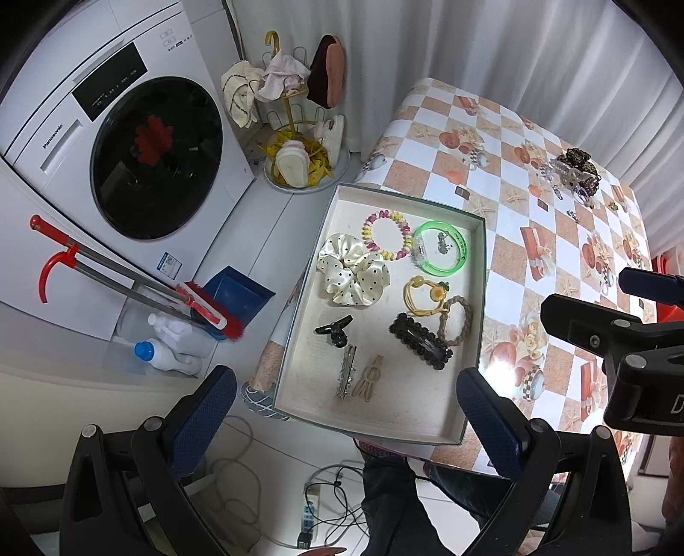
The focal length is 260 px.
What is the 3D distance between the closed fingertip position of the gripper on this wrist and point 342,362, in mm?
169

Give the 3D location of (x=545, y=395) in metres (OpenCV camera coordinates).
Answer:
(0.282, 0.146, 0.271)

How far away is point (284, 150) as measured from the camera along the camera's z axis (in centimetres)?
82.2

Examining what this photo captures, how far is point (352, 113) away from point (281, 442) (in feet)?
4.099

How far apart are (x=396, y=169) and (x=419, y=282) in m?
0.197

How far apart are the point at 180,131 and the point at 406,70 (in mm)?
748

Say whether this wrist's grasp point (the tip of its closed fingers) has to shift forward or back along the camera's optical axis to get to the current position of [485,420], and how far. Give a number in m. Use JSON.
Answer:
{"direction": "back", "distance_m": 0.051}

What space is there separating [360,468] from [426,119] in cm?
98.1

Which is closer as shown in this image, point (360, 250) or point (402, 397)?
point (402, 397)

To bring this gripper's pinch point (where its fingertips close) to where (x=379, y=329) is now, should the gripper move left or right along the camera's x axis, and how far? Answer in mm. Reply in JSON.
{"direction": "right", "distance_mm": 41}

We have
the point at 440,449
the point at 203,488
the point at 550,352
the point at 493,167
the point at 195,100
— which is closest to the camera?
the point at 440,449

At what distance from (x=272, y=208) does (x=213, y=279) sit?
1.266 ft

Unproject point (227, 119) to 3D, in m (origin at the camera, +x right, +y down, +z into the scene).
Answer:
(-0.415, -0.611, 0.717)

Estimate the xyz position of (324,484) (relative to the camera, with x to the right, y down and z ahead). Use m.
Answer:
(-0.068, 0.642, 0.711)

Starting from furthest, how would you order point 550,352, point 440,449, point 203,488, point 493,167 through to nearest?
point 203,488
point 493,167
point 550,352
point 440,449

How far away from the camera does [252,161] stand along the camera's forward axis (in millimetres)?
1132

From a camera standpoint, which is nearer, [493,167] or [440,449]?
[440,449]

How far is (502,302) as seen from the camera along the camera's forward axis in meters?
0.317

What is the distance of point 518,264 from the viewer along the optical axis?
1.095 feet

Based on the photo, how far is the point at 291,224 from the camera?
1.023m

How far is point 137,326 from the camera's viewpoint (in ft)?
2.200

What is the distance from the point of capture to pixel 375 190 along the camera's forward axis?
1.090 ft

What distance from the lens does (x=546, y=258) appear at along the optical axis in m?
0.336

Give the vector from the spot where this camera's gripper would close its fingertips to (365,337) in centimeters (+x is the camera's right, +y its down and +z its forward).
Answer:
(2.4, 1.7, 17.2)

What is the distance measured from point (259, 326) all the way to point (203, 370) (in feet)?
0.925

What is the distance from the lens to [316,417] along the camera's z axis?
268 mm

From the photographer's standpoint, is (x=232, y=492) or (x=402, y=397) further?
(x=232, y=492)
